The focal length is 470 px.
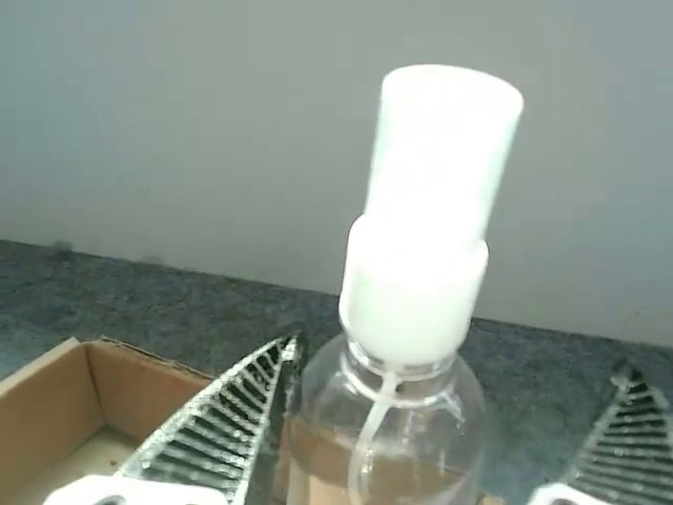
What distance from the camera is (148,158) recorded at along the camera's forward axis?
27.2cm

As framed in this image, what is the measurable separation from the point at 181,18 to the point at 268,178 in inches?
3.46

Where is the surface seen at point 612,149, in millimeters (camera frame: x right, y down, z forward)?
(127, -49, 228)

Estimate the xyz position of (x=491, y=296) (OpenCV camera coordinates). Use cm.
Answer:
(8.3, 2.5, 27.5)

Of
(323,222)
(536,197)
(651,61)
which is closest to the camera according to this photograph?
(651,61)

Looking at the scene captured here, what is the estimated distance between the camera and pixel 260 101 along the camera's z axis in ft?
0.807

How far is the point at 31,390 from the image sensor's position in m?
0.157

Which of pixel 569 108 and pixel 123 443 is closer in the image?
pixel 123 443

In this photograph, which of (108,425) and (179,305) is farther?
(179,305)

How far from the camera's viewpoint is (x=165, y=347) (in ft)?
0.777

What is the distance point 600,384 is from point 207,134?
243 millimetres

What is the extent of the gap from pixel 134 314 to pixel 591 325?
10.09 inches

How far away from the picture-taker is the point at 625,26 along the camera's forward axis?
203 mm

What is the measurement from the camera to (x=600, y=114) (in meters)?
0.222

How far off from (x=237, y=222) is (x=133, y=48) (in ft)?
0.342

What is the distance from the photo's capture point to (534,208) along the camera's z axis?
24.8cm

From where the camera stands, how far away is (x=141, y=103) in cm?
25.8

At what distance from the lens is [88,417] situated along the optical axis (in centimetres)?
18.1

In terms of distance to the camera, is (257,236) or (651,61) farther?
(257,236)

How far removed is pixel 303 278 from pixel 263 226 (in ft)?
0.132

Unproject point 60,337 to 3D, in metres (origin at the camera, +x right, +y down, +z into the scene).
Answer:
(-0.144, 0.042, 0.238)

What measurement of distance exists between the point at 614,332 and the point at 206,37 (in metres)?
0.272

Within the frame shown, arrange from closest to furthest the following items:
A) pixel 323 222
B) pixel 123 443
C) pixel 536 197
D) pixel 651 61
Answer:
pixel 123 443, pixel 651 61, pixel 536 197, pixel 323 222
